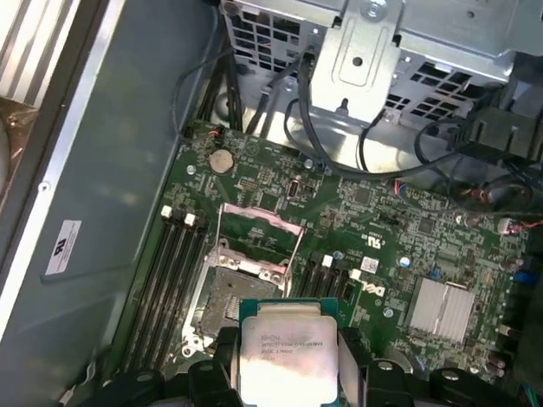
> Distance of the spot at <458, 159> from the lens (inches)? Reply in plain English.
Around 11.3 inches.
> Determine whether the cpu cover at <256, 236> or the spot at <444, 28> is closer to the camera. Reply in plain English.
The spot at <444, 28> is in front.
> For this image, is the camera closer to the spot at <141, 285> or not, when compared with the spot at <297, 397>?
No.
